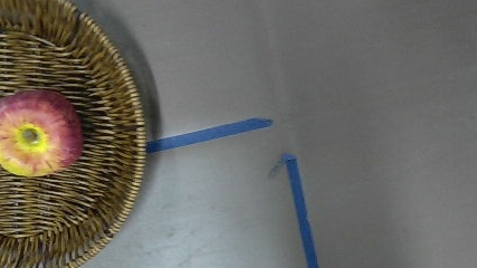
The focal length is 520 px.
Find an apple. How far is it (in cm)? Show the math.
Position in the image: (35, 126)
Opposite edges: (35, 89), (35, 175)
Apparent span = 175 - 89 = 86 px
Physical span ≈ 6.4 cm
Depth = focal length × physical span / apparent span = 520 × 6.4 / 86 = 38.7 cm
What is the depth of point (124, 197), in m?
0.429
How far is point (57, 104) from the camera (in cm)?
39.3
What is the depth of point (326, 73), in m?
0.439
